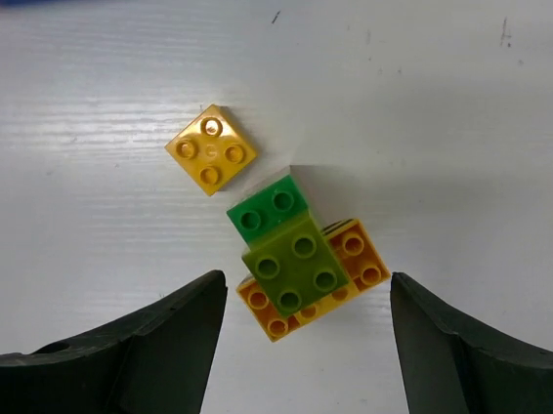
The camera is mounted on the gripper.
<question>Scanning the photo from top to bottom, do you reach the orange-yellow brick @ column 211, row 148 after the lime green lego @ column 294, row 264?</question>
<answer>No.</answer>
<question>Sweeping your eyes across this photo in one direction, from which side, left or right, should you start so that the orange-yellow brick @ column 211, row 148 is seen before the lime green lego @ column 294, row 264?</question>
<answer>Left.</answer>
<question>If a vertical line is drawn on the image halfway between the lime green lego @ column 294, row 264 and the orange-yellow brick @ column 211, row 148, is the lime green lego @ column 294, row 264 to its left or right?</question>
<answer>Right.</answer>
<question>Rotating the picture 90 degrees counterclockwise, which would sit farther left, the orange-yellow brick @ column 211, row 148 or the lime green lego @ column 294, row 264?</question>
<answer>The orange-yellow brick.</answer>
